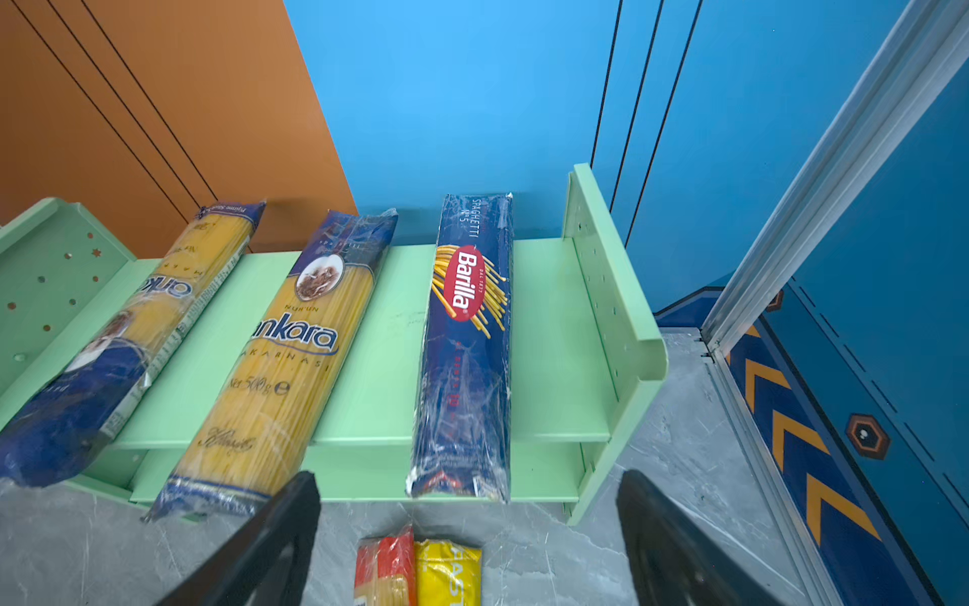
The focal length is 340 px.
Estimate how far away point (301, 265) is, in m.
0.312
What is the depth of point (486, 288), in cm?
26.0
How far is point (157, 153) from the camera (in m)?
0.448
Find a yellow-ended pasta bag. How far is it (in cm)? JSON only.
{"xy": [247, 449], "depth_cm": 20.5}
